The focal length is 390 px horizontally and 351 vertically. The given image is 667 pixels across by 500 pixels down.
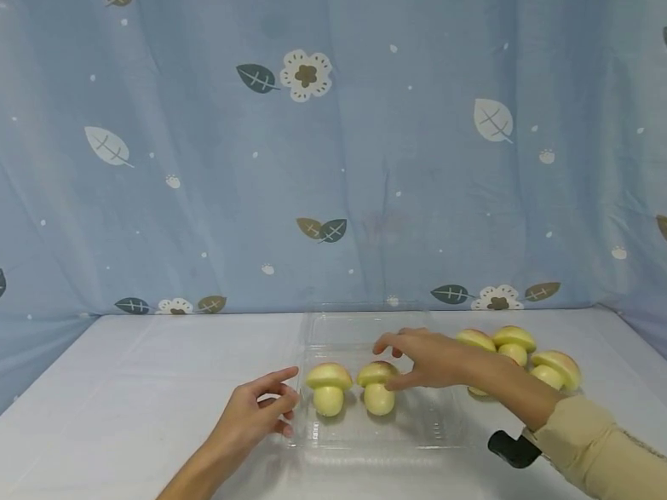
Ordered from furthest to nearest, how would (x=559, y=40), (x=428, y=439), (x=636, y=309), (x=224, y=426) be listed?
1. (x=636, y=309)
2. (x=559, y=40)
3. (x=428, y=439)
4. (x=224, y=426)

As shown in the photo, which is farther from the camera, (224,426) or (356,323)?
(356,323)

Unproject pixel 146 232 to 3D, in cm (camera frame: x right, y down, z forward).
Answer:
(-33.9, -3.5, 70.3)

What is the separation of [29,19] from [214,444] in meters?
0.69

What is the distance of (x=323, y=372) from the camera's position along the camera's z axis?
558mm

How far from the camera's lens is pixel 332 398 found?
0.54 m

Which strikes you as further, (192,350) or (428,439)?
(192,350)

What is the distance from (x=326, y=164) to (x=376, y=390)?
1.285ft

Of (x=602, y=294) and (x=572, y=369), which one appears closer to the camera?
(x=572, y=369)

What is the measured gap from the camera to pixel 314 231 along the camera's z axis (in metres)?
0.71

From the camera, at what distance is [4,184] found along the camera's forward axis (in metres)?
0.59

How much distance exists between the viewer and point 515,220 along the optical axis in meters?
0.68

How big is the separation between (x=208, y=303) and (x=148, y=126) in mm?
374

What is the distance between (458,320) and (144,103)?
65.8 cm

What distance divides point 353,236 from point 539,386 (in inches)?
16.09

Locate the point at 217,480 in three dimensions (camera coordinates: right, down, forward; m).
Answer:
(-0.117, 0.257, 0.399)

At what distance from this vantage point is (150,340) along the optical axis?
0.70m

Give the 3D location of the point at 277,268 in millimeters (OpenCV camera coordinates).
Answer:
(-104, 38, 729)

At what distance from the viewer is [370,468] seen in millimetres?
478

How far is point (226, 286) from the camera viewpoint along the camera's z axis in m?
0.76

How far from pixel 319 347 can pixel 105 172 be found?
48.0cm

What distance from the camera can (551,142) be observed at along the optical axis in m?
0.62

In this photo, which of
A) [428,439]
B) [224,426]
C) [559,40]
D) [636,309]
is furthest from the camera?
[636,309]
